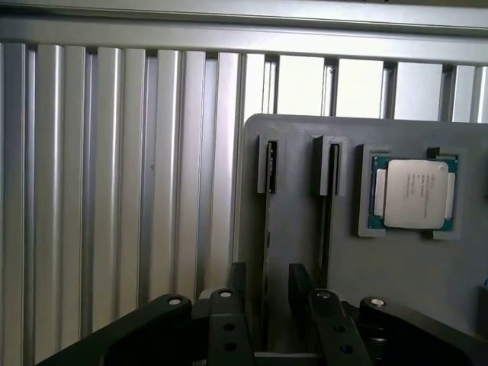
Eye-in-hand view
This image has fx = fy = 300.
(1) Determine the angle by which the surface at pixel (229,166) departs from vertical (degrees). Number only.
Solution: 90
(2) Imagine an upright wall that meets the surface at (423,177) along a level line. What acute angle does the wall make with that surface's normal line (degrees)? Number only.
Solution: 0
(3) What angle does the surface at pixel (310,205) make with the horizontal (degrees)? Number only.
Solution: 0
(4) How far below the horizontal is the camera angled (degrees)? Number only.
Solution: 88
